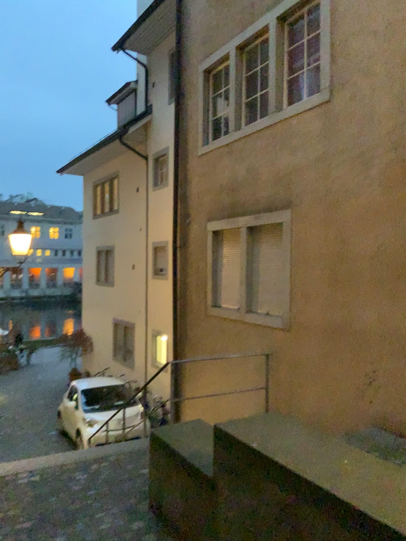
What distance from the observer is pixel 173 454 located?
340 centimetres

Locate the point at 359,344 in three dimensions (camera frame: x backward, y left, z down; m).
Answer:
(-4.72, -1.65, 0.84)

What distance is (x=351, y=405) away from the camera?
4.81 meters

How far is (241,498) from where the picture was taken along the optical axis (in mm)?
2600

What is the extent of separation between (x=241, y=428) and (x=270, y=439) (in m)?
0.24

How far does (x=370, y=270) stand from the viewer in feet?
15.1

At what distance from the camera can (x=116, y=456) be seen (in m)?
4.70

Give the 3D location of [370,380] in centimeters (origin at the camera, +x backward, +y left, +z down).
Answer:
(-458, -171, 118)

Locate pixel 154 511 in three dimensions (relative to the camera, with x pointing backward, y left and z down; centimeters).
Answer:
(-357, 38, 196)

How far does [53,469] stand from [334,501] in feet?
10.7

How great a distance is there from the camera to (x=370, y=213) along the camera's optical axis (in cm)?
461

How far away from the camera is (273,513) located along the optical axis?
7.71 ft

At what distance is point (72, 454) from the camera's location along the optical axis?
15.7 feet

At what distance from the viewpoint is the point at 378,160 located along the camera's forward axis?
14.8 ft

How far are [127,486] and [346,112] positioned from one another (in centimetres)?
436
